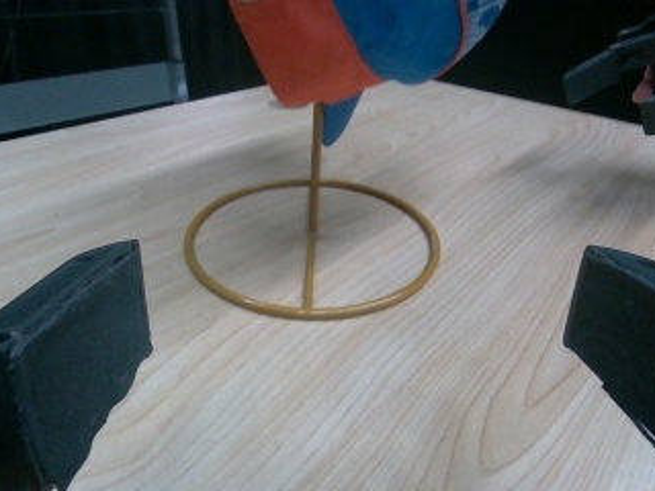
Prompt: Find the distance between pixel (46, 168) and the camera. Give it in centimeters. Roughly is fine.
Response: Roughly 36 cm.

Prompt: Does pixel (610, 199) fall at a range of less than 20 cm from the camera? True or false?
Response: false

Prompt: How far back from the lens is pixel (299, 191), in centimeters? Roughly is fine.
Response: Somewhere near 35 cm.

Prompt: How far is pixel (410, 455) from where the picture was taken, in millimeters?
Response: Somewhere near 165 mm.

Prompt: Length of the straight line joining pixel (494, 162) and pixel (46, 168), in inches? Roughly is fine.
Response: That's roughly 15 in.

